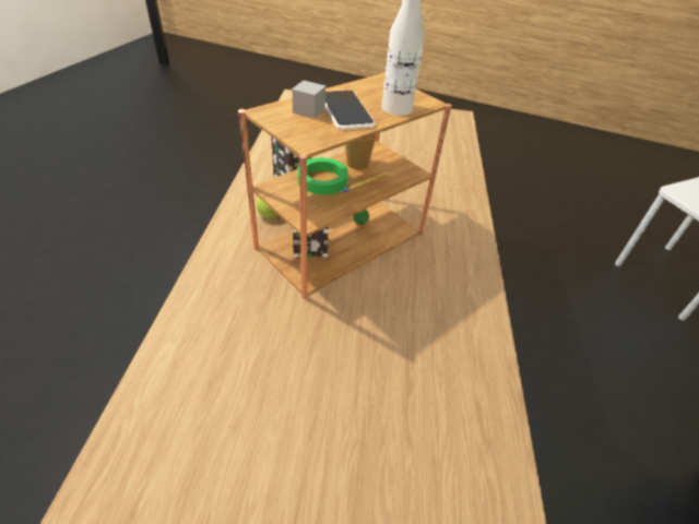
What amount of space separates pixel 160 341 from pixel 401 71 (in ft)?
2.18

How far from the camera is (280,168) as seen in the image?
1082mm

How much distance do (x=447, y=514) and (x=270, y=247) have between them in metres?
0.65

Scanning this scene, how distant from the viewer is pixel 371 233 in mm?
1116

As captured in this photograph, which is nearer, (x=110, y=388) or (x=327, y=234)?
(x=327, y=234)

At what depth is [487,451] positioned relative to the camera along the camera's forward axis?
738mm

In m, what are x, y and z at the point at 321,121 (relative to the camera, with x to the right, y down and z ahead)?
(-0.051, -0.255, 0.819)

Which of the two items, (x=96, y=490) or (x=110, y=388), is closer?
(x=96, y=490)

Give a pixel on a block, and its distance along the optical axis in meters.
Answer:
[308, 99], 0.805 meters

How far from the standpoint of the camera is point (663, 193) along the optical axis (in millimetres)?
1990

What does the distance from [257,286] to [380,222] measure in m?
0.36

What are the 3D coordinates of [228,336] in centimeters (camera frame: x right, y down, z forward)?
(-23.2, 14.3, 87.4)

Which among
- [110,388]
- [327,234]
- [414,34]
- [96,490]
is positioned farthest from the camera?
[110,388]

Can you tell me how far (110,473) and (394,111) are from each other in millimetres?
764

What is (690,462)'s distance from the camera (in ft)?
5.13

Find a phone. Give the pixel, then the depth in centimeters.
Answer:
[347, 110], 84.0 centimeters

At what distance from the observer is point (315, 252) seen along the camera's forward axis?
1.03 m

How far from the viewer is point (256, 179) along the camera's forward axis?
1.27 meters

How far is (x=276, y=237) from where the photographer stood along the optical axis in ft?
3.55
